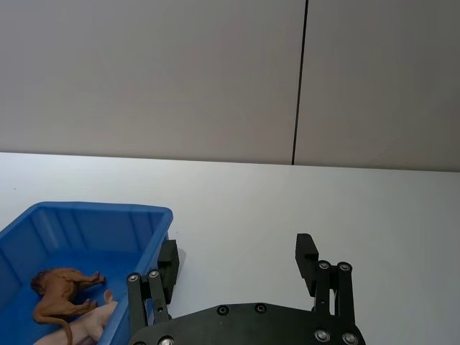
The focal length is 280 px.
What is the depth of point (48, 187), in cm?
50.8
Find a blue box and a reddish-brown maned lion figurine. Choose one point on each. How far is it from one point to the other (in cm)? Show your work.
Blue box: pixel (113, 240), depth ≈ 35.7 cm
Reddish-brown maned lion figurine: pixel (58, 285), depth ≈ 28.2 cm
Offset across the image ≈ 3.9 cm
Depth offset = 35.7 - 28.2 = 7.5 cm
Straight-line distance = √(offset across the image² + depth offset²) = √(3.9² + 7.5²) = 8.5 cm
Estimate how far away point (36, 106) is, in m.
0.572
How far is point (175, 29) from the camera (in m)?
0.470
